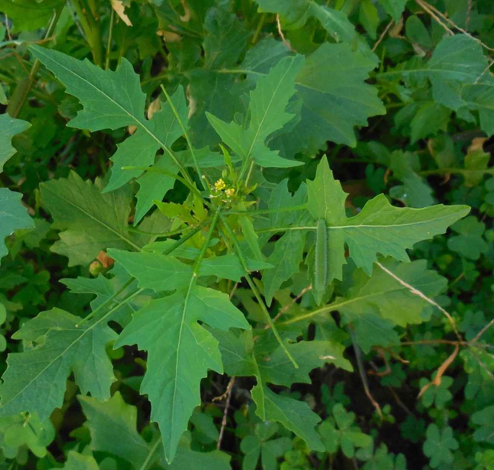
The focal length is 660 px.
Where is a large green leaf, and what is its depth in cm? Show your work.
Position in the image: (175, 338)
Edge pixels: (169, 255), (172, 458)
Apparent size = sqrt((172 - 169)**2 + (458 - 255)**2) = 203 px
Real size ~ 7.2 cm
Depth = focal length * real size / apparent size = 660 * 7.2 / 203 = 23.4 cm
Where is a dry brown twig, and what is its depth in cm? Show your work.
Position in the image: (424, 298)
Edge pixels: (377, 262), (462, 338)
Apparent size = sqrt((462 - 377)**2 + (338 - 262)**2) = 114 px
Real size ~ 5.7 cm
Depth = focal length * real size / apparent size = 660 * 5.7 / 114 = 33.0 cm
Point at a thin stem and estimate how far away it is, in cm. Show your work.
Position in the image: (255, 291)
Edge pixels: (221, 215), (297, 368)
Apparent size = sqrt((297 - 221)**2 + (368 - 215)**2) = 171 px
Real size ~ 6.6 cm
Depth = focal length * real size / apparent size = 660 * 6.6 / 171 = 25.5 cm
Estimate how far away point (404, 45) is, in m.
0.41
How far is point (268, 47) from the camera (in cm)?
34.2
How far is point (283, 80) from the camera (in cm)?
27.3
